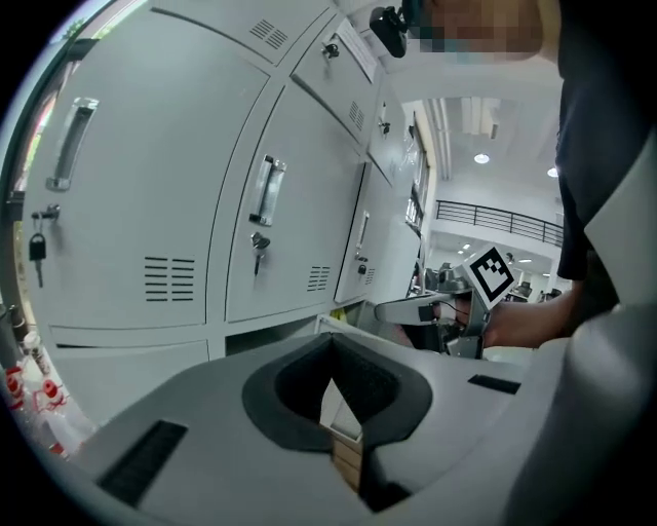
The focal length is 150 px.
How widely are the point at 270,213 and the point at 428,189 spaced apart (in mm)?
6845

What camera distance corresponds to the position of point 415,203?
4.135m

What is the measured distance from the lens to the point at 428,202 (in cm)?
512.1

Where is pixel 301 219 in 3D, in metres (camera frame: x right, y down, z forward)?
(-0.054, -0.083, 0.294)

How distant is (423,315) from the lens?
0.570 ft

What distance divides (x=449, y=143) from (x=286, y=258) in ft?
20.836

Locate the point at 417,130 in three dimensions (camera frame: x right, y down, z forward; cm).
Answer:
(261.1, -388.2, 340.3)

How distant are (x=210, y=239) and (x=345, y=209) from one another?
31.4cm

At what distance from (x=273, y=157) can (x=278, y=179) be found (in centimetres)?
3.7

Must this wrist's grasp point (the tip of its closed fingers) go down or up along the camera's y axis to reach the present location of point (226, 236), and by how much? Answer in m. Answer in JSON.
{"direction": "up", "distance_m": 0.090}

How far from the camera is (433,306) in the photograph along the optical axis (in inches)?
6.75

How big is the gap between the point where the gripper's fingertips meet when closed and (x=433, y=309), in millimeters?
139

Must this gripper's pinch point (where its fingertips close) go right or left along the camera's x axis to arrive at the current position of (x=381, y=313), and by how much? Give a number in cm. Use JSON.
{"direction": "right", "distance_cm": 6.3}

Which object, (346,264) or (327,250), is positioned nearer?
(327,250)

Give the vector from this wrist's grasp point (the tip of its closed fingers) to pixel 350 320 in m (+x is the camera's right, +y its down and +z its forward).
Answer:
(0.095, 0.228, 0.606)

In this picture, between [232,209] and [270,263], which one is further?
[270,263]

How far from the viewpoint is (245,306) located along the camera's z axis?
0.245 m

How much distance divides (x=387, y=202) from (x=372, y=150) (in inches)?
8.81

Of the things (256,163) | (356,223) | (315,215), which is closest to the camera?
(256,163)

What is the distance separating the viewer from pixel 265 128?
0.191m

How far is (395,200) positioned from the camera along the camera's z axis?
2.185 feet

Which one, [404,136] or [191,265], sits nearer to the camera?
[191,265]

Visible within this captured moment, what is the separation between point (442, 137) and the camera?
11.153 ft

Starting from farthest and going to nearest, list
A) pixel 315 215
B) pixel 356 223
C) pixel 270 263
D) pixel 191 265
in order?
pixel 356 223
pixel 315 215
pixel 270 263
pixel 191 265

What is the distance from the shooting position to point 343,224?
15.91 inches

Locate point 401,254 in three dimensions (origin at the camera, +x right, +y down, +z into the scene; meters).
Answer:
(0.361, -0.037, 0.727)

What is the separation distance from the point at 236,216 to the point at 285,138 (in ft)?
0.524
